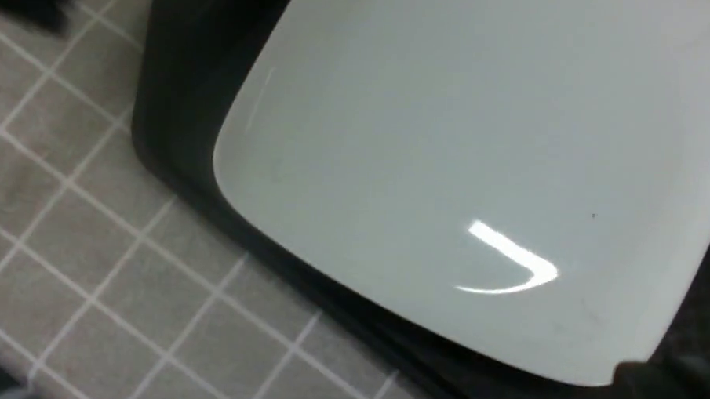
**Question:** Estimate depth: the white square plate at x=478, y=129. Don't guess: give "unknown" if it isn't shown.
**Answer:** 37.8 centimetres

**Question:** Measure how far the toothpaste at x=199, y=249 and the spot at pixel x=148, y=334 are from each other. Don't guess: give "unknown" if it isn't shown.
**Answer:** unknown

